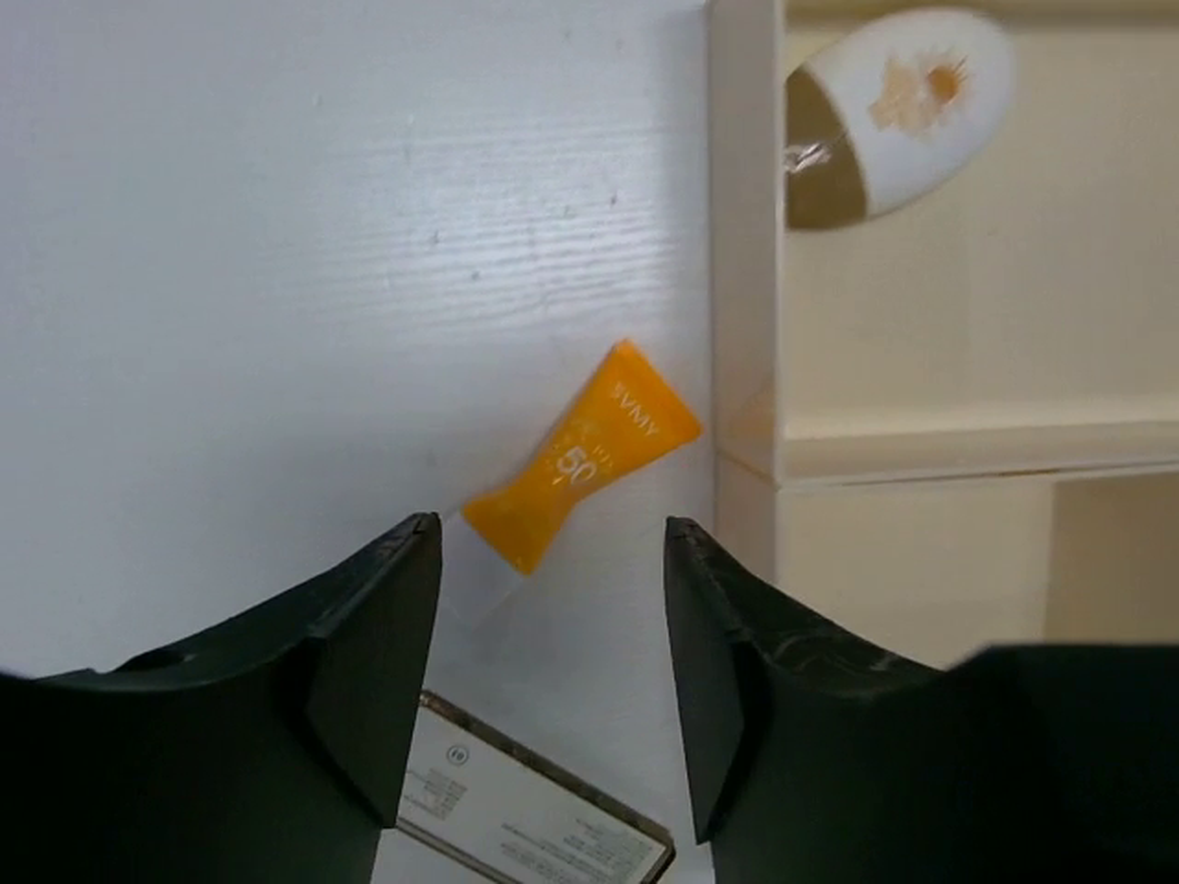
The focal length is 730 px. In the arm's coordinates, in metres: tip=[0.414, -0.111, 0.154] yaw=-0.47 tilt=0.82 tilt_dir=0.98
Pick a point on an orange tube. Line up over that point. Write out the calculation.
Orange tube: at (629, 418)
Spot straight below the gripper: (522, 470)
Offset right in the image ≈ 0.039 m
Offset up in the image ≈ 0.019 m
Image right, in the arm's axes = (cos(yaw), sin(yaw)) = (cos(-0.47), sin(-0.47)) = (0.892, -0.453)
Image up, in the arm's axes = (-sin(yaw), cos(yaw)) = (0.453, 0.892)
Move = offset right × image right + offset up × image up = 0.039 × (0.892, -0.453) + 0.019 × (0.453, 0.892) = (0.043, -0.001) m
Goal = tip + move = (0.414, -0.111) + (0.043, -0.001) = (0.457, -0.112) m
Distance to move = √(0.043² + (-0.001)²) = 0.043 m
Lined up already (within 0.02 m)? 0.043 ≥ 0.02, so no
